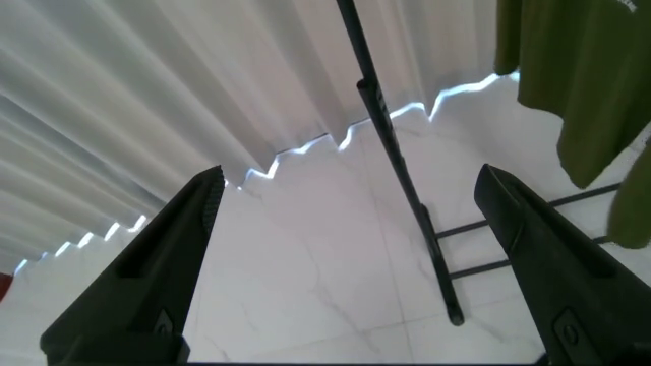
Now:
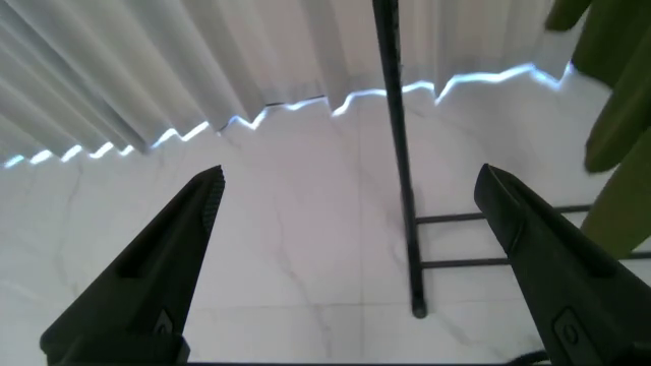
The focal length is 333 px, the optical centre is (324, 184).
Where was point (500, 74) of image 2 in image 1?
[481, 82]
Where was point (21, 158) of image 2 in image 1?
[68, 244]
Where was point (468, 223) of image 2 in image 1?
[482, 228]
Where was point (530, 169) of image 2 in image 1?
[528, 166]
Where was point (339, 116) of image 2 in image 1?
[344, 150]
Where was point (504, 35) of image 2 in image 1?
[476, 48]
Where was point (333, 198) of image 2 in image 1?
[355, 229]
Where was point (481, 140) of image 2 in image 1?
[478, 148]
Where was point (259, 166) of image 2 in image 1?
[282, 211]
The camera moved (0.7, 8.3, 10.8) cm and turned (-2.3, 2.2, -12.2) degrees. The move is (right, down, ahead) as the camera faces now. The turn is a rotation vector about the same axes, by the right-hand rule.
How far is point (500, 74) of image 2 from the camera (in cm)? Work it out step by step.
Match in image 1: (481, 82)
Lens distortion: small
Corrected for the turn = (481, 82) rotated by (2.3, -2.2, 12.2) degrees = (486, 103)
Disparity in y = 103 - 74 = 29 px
Pixels from centre = 103 - 184 = -81 px
Depth = (focal length * move down - pixels from centre * move ahead) / disparity = (333 * 8.3 - (-81) * 10.8) / 29 = (2763.9 - (-874.8)) / 29 = 3638.7 / 29 = 125.5 cm
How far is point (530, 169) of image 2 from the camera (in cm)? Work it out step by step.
Match in image 1: (528, 166)
Lens distortion: small
Corrected for the turn = (528, 166) rotated by (2.3, -2.2, 12.2) degrees = (512, 195)
Disparity in y = 195 - 169 = 26 px
Pixels from centre = 195 - 184 = 11 px
Depth = (focal length * move down - pixels from centre * move ahead) / disparity = (333 * 8.3 - 11 * 10.8) / 26 = (2763.9 - 118.8) / 26 = 2645.1 / 26 = 101.7 cm
